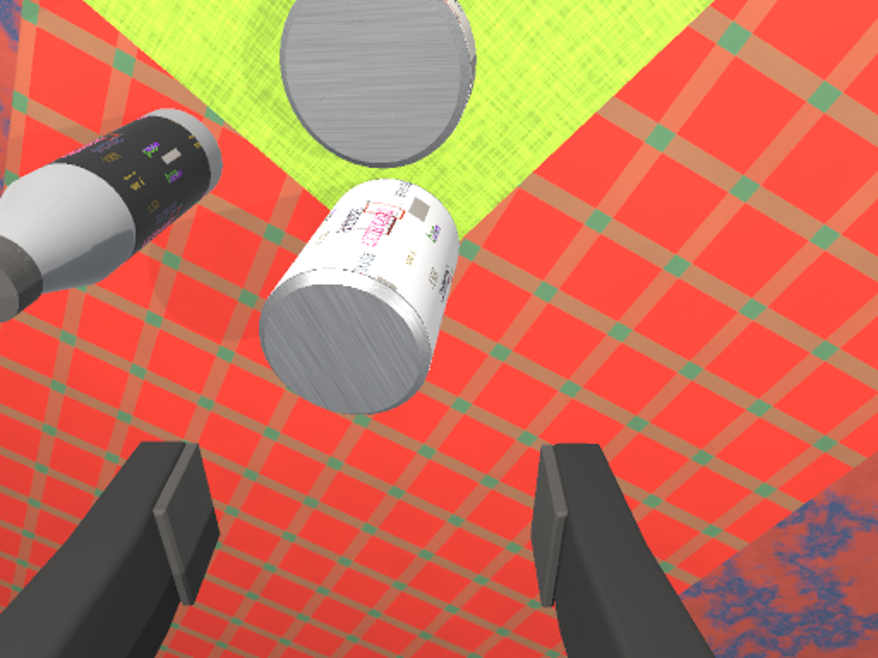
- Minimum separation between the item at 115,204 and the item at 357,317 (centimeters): 6.4
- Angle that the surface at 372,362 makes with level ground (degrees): 0
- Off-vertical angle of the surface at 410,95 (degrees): 90
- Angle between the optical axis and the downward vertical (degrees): 34
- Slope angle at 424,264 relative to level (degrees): 90
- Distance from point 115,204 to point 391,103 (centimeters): 12.3
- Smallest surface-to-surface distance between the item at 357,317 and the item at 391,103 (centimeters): 1.5
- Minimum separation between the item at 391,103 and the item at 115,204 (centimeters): 6.2
